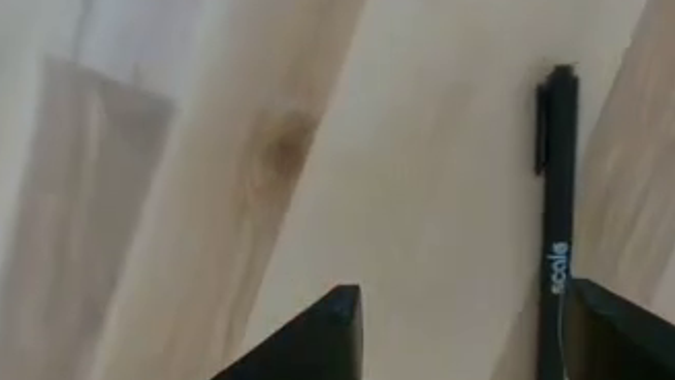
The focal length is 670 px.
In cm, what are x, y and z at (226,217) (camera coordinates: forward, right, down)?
(22.2, -3.6, 0.9)

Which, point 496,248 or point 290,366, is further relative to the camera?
point 496,248

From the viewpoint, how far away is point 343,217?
225 mm

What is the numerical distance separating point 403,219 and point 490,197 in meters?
0.031

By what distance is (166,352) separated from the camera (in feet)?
0.750

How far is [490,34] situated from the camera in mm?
217

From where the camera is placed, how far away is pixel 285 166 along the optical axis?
22.1 centimetres

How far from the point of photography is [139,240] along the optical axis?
22.2 cm

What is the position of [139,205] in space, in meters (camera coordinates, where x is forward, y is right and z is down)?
(0.220, -0.063, 0.005)

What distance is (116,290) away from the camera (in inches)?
8.83

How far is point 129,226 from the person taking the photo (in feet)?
0.726

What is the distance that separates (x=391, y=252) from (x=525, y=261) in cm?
4.8

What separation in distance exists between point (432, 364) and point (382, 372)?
18 mm

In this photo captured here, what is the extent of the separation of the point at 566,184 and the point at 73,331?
0.170 m

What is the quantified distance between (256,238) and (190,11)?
0.075 meters

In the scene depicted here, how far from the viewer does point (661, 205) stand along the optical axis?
0.230 metres

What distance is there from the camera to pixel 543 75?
221 millimetres

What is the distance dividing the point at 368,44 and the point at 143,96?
0.072 m

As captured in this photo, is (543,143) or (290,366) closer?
(290,366)

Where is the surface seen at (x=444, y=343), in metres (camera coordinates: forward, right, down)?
(0.234, 0.038, 0.054)

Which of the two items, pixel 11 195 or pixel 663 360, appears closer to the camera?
pixel 663 360
